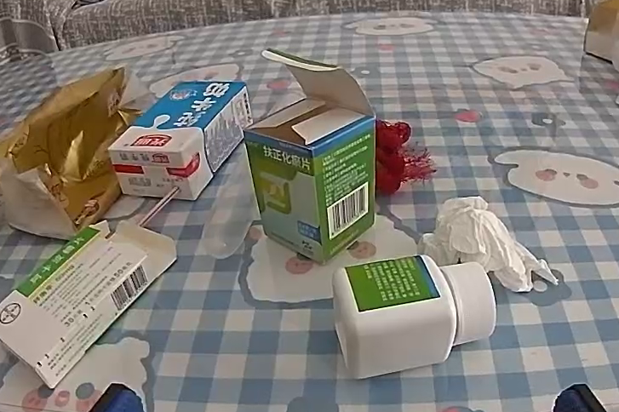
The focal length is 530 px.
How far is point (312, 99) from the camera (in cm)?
28.7
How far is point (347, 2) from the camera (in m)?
1.097
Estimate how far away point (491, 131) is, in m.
0.408
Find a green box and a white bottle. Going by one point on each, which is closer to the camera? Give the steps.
Green box: pixel (309, 153), depth ≈ 25.1 cm
White bottle: pixel (399, 311), depth ≈ 21.7 cm
Comparison: 21.7 < 25.1
Answer: white bottle
